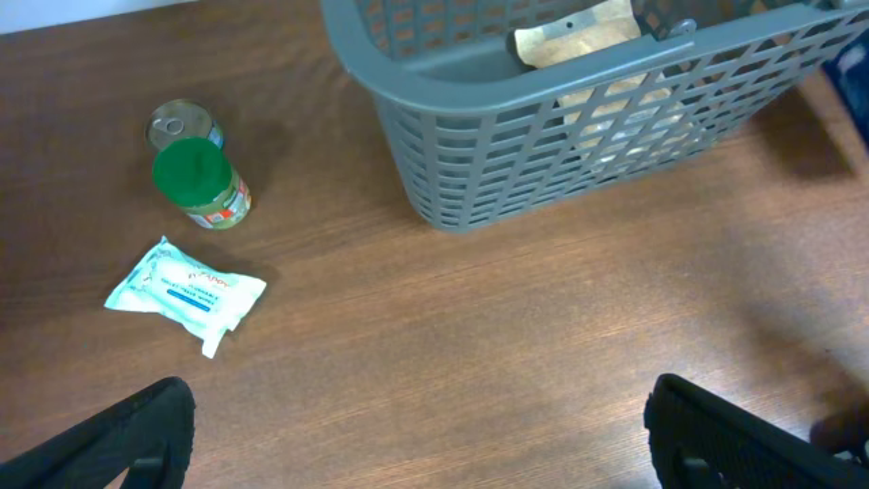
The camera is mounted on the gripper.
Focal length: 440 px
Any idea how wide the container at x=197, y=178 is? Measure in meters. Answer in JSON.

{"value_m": 0.061}

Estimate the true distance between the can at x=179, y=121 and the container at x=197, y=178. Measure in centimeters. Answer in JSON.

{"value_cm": 12.6}

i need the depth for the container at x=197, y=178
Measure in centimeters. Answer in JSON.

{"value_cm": 41.4}

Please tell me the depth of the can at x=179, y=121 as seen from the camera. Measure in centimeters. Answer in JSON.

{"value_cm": 49.3}

